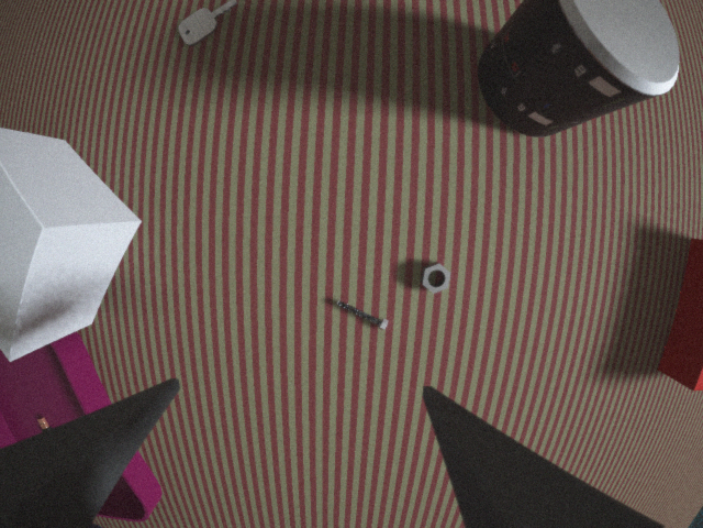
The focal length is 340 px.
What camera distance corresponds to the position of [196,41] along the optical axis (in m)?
0.185

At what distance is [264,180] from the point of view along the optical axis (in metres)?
0.201

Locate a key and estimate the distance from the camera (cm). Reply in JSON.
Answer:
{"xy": [202, 23], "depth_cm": 18.3}

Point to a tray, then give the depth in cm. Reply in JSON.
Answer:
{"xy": [55, 402], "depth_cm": 23.0}

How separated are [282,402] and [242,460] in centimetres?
7.2

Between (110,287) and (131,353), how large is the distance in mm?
53

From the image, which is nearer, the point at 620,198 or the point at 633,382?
the point at 620,198

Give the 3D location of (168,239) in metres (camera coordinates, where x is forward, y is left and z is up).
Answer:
(0.208, 0.123, 0.017)

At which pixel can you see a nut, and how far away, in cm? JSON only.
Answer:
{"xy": [443, 281], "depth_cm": 20.2}

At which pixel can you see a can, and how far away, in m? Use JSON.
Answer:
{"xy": [577, 62], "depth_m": 0.098}

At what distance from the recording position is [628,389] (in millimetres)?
217

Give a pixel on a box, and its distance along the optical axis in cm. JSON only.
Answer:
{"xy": [54, 241], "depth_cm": 12.9}

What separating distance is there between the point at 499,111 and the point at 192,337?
249 mm

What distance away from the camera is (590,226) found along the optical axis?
0.200 metres

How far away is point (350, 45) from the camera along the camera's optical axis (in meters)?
0.188

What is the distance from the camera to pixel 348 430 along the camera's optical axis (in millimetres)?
224

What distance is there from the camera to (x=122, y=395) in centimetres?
22.7

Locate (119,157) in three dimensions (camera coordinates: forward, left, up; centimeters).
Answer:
(20.0, 16.9, 7.7)

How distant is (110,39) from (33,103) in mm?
105

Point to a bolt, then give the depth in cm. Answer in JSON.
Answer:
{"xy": [364, 315], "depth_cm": 20.7}

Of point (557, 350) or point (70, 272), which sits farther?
point (557, 350)

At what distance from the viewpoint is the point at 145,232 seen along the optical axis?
207mm

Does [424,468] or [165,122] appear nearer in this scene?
[165,122]
